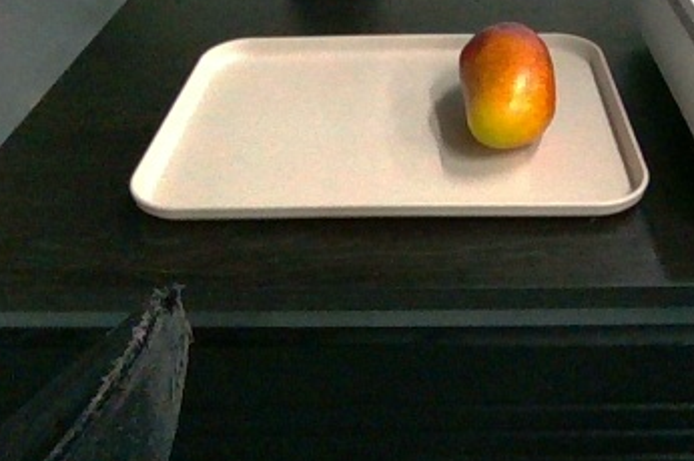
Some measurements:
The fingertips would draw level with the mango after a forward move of 35.0 centimetres.
